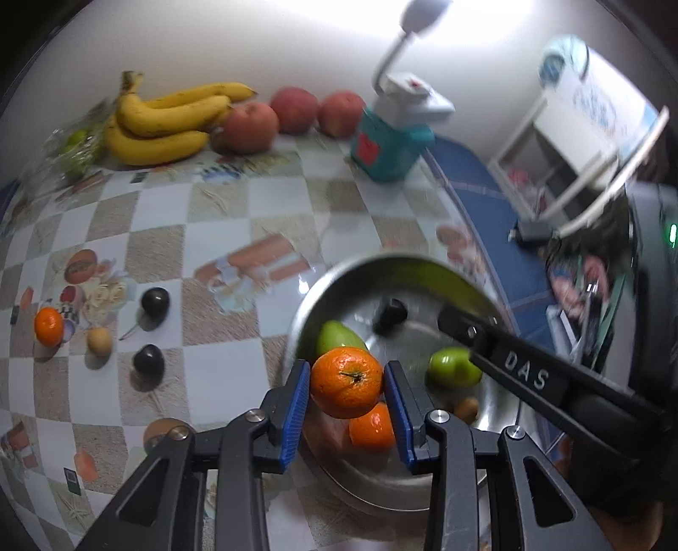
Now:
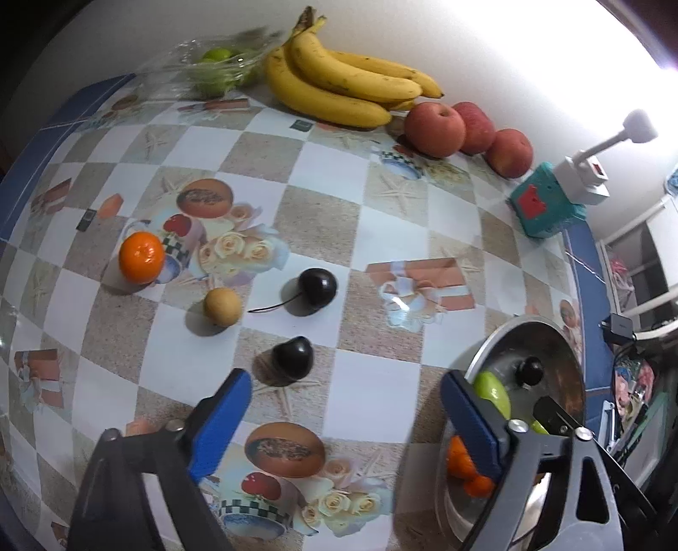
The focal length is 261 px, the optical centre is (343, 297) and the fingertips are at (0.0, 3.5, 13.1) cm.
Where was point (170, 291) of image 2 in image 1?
[73, 344]
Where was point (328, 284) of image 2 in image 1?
[161, 298]
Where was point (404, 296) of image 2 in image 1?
[231, 283]
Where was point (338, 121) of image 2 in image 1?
[167, 159]
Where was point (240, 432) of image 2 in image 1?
[135, 436]
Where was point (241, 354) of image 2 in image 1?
[122, 374]
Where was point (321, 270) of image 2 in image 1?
[154, 289]
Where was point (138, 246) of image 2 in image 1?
[43, 318]
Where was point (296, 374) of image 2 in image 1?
[156, 376]
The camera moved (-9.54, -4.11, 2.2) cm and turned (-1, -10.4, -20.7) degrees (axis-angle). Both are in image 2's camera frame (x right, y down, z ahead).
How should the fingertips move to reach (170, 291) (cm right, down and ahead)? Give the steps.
Match in image 1: (73, 344)
Lens distortion: too large to triangulate
Estimated depth ≈ 15.8 cm
Right of the camera ≈ -12.4 cm
Down from the camera ≈ -0.5 cm
Offset = (right, down, depth) − fingertips = (-12.4, -0.5, 15.8) − (0.0, 3.5, 13.1) = (-12.4, -4.0, 2.7) cm
Is that point where the fingertips would close? no
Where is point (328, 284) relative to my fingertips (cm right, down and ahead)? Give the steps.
Match in image 1: (161, 298)
Lens distortion: too large to triangulate
Estimated depth ≈ 16.9 cm
Right of the camera = (x − centre x) × depth ÷ focal length = (328 − 343) × 16.9 ÷ 261 = -1.0 cm
Down from the camera = (y − centre y) × depth ÷ focal length = (284 − 297) × 16.9 ÷ 261 = -0.8 cm
Offset = (right, down, depth) − fingertips = (-1.0, -0.8, 16.9) − (0.0, 3.5, 13.1) = (-1.0, -4.3, 3.8) cm
Is that point where the fingertips would close? no
